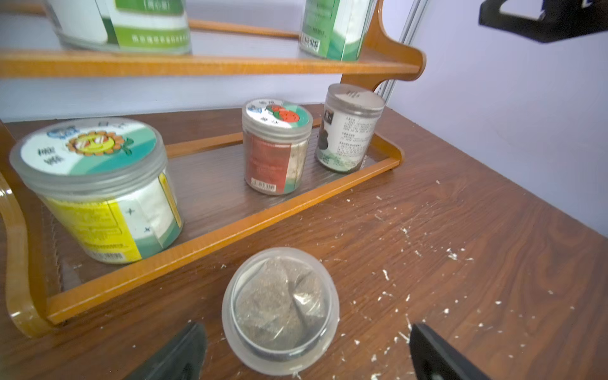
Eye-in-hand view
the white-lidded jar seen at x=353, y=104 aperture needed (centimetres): 7.9
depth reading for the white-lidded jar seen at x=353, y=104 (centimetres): 28.4
